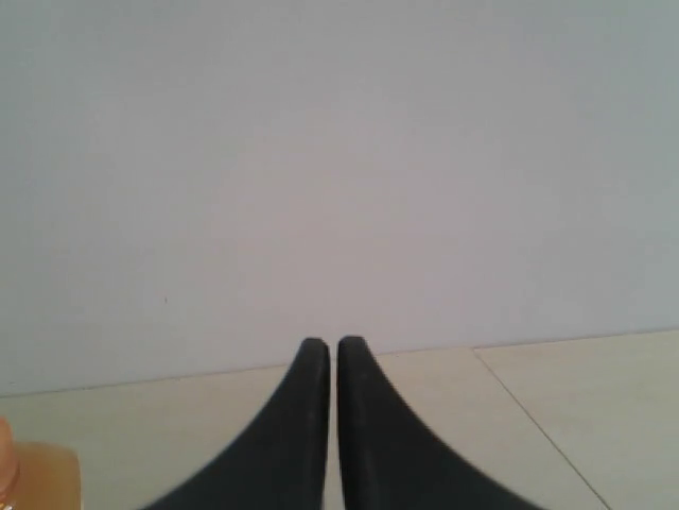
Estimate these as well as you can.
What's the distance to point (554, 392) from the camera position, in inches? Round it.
24
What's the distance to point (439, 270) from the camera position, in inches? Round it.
25
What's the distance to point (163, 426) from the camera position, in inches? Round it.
21
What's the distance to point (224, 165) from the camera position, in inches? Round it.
20
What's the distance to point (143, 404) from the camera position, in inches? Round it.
22
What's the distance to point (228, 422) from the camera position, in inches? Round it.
21
